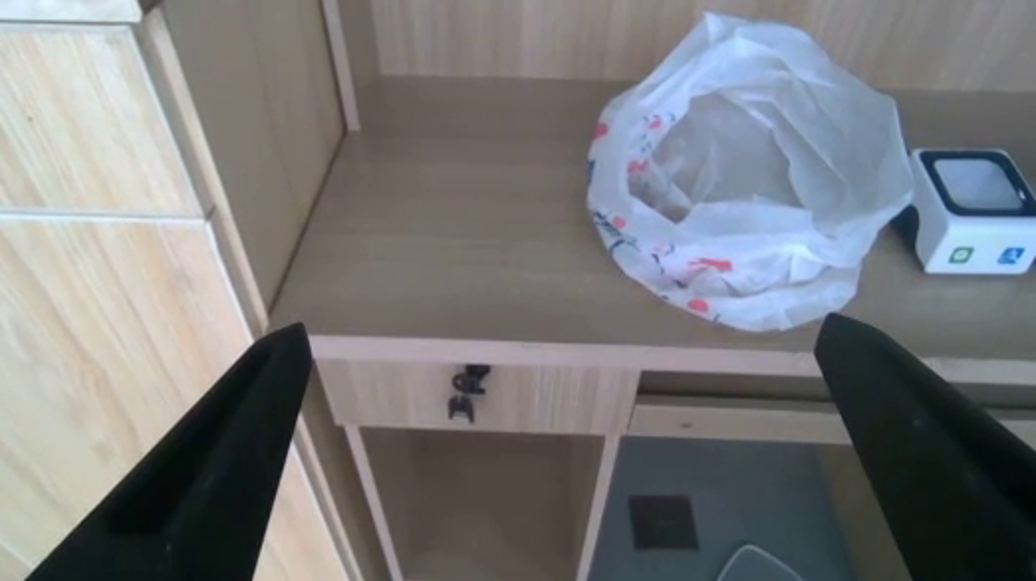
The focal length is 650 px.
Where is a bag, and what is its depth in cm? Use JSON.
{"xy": [749, 169], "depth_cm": 67.4}
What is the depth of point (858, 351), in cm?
11.7
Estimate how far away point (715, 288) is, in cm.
53.4
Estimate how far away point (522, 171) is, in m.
0.683
